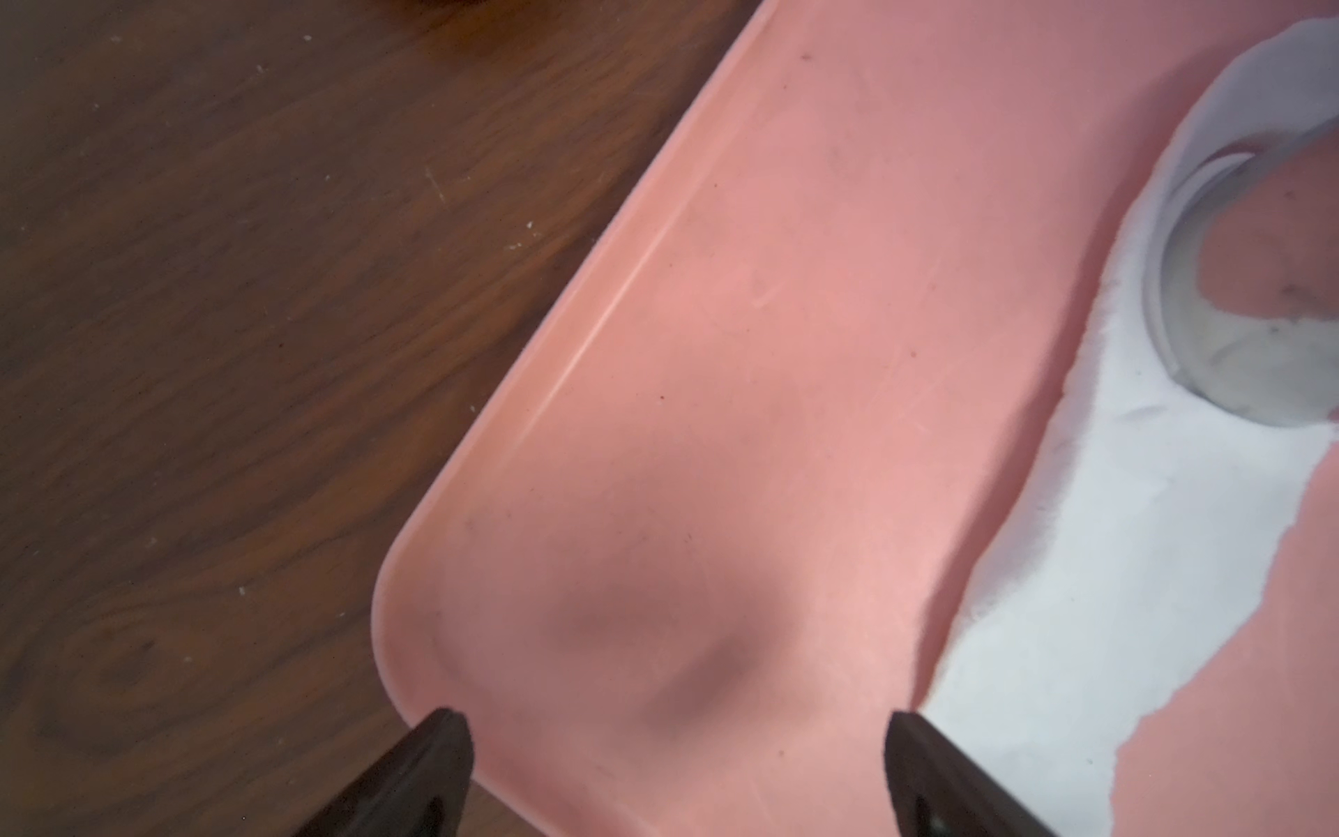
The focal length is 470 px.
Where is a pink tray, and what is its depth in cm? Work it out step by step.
Position in the image: (704, 521)
Edges: (604, 235), (1029, 465)
Size in the image = √((1029 - 604)² + (465 - 235)²) = 483 px
Actual size ≈ 12.9 cm
Distance = focal length · actual size / size in the image = 470 · 12.9 / 483 = 12.6 cm
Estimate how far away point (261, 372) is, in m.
0.128
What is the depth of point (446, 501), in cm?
12.7
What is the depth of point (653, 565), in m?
0.128
